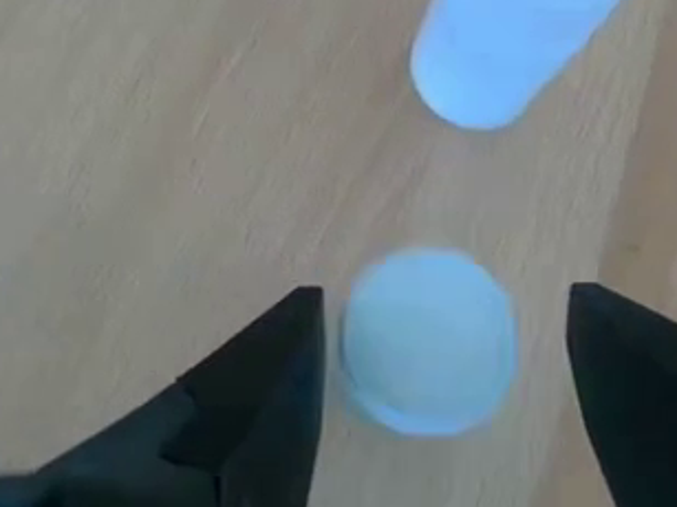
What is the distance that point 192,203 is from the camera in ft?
0.550

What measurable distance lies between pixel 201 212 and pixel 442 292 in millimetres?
80

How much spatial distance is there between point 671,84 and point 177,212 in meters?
0.284

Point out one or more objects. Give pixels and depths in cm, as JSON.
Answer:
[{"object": "freshly set bottle", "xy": [431, 338], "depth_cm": 10.3}]

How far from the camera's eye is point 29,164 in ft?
0.546

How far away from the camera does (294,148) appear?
0.565ft

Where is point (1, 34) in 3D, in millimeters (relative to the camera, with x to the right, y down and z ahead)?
(-80, -52, 172)

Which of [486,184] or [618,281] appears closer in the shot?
[486,184]

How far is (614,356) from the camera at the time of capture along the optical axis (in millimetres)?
89

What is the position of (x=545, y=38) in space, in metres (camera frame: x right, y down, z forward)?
(0.039, -0.041, 0.131)

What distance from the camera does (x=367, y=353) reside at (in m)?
0.103

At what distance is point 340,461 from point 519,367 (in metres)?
0.046

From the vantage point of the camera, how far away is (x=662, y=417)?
0.078 metres

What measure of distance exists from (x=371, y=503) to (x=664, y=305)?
221 mm

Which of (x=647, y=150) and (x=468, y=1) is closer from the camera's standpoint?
(x=468, y=1)

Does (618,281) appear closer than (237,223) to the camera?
No

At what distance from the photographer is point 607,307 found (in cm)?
9.5

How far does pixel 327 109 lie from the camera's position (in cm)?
17.5
